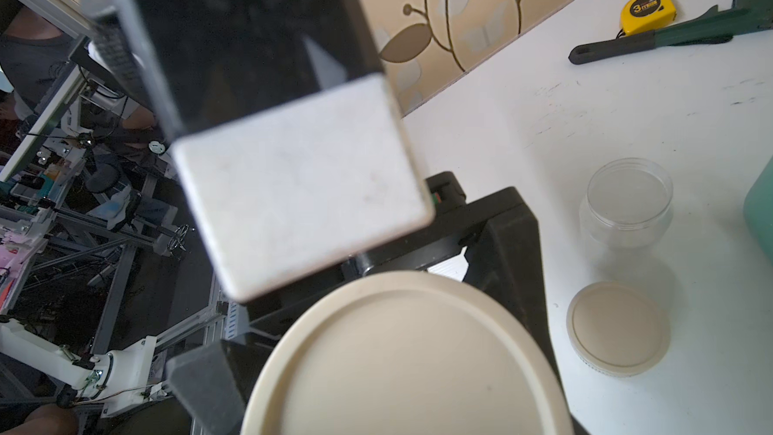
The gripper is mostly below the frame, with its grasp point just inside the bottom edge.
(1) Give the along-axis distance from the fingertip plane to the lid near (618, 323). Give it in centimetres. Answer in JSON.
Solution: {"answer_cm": 15.0}
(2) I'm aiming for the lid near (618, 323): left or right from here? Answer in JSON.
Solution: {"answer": "right"}
